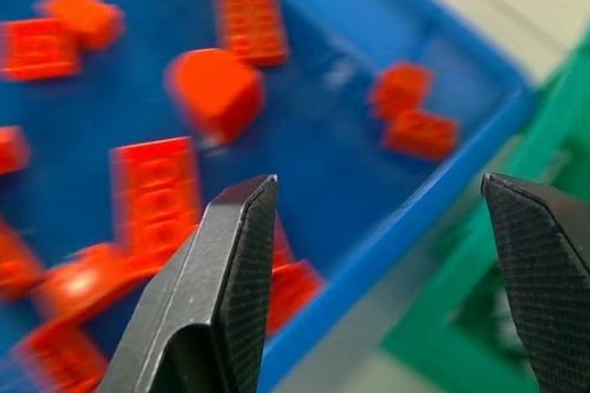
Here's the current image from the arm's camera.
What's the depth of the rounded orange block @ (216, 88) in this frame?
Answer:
20.9 cm
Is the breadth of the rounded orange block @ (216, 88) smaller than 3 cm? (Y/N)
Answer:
N
